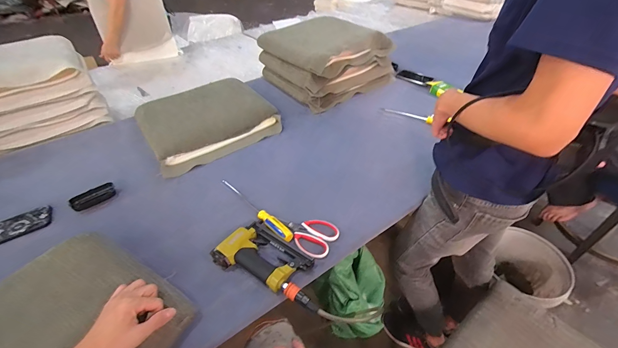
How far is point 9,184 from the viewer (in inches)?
39.39

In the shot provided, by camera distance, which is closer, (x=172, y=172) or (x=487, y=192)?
(x=487, y=192)

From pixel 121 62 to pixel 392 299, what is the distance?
96.67 inches

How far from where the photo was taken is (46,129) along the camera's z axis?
50.09 inches

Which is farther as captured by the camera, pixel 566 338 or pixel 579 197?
pixel 579 197

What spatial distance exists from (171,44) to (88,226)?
5.729 feet

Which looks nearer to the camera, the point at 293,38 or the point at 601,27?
the point at 601,27

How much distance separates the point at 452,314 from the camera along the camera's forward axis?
100.7cm

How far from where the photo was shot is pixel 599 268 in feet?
4.247

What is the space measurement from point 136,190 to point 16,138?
90.4cm

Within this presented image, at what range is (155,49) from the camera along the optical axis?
6.894ft

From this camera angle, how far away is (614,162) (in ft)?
3.268

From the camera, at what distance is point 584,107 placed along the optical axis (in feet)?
1.153

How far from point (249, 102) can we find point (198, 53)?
52.94 inches

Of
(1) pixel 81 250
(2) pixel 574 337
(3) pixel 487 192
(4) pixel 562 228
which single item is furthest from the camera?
(4) pixel 562 228

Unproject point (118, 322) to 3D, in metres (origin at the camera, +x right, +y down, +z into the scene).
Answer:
(-0.311, 0.242, 0.463)

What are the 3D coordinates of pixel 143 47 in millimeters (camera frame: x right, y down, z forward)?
(-1264, -969, 2168)

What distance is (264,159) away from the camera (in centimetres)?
91.6

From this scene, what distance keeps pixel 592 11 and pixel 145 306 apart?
0.742 metres

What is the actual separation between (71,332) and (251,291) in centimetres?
32.6

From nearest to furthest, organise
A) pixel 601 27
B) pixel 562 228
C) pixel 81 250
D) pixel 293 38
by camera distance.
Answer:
1. pixel 601 27
2. pixel 81 250
3. pixel 293 38
4. pixel 562 228

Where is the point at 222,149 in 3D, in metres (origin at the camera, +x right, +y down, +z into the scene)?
(-0.290, -0.082, 0.950)

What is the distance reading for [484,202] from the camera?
2.028 ft
